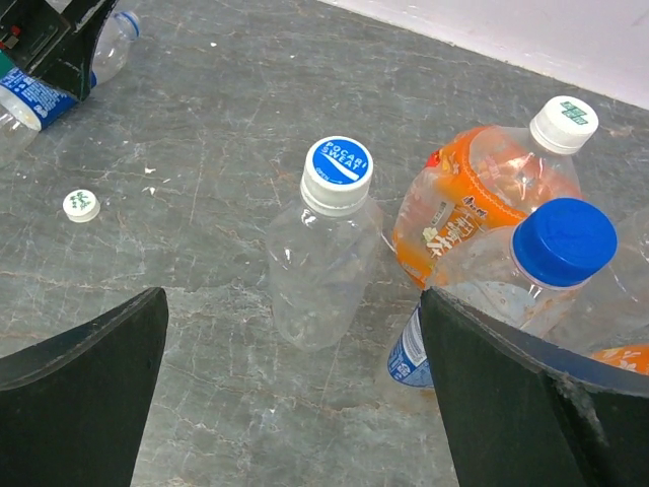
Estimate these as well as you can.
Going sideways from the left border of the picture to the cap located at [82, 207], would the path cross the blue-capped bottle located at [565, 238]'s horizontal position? no
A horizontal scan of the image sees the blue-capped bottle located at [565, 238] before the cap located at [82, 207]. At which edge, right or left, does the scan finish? left
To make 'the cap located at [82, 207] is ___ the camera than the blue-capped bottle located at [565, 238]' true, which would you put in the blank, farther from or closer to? farther from
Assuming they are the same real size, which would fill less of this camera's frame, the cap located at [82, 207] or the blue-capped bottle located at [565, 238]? the cap
